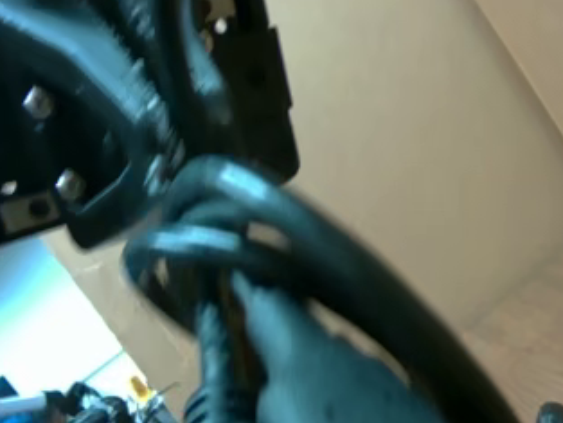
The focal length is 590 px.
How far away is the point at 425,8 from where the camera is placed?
95.0 cm

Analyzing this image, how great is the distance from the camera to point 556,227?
0.941m

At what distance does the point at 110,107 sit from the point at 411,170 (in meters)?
0.873

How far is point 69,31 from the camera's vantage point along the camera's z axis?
0.130 metres

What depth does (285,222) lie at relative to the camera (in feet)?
0.253

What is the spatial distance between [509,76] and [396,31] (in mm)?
203

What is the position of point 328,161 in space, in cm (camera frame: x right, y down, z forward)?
(7.9, -8.2, 95.8)

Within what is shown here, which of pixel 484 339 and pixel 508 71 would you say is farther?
pixel 508 71

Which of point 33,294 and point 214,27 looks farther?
point 33,294

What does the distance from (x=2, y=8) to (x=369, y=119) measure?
33.30 inches

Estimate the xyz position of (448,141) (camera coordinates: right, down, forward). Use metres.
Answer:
(0.279, -0.117, 0.949)

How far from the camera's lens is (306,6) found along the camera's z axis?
962mm

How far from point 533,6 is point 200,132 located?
0.749m

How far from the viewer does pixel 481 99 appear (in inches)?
37.13

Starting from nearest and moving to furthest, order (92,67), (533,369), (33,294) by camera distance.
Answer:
1. (92,67)
2. (533,369)
3. (33,294)

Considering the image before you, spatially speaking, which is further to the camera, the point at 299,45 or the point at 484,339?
the point at 299,45

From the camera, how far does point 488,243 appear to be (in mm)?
949

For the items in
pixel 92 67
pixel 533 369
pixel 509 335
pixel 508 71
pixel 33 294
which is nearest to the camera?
pixel 92 67

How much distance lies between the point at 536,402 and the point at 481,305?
0.345 metres

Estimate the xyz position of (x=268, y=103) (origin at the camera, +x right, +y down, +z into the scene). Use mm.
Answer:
(-4, -35, 192)

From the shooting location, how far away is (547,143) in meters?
0.934

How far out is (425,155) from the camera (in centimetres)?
95.1

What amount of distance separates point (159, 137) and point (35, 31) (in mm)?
52
